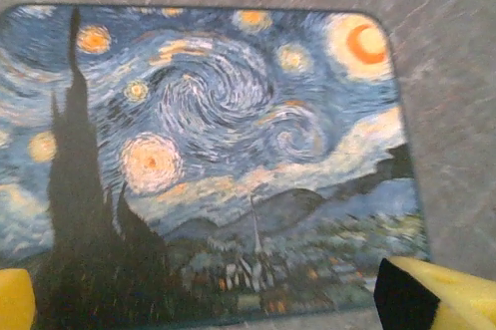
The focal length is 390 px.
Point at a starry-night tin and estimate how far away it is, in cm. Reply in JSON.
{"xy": [195, 166], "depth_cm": 15.2}
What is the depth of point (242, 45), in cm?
16.8
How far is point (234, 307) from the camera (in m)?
0.14
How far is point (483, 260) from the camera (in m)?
0.24
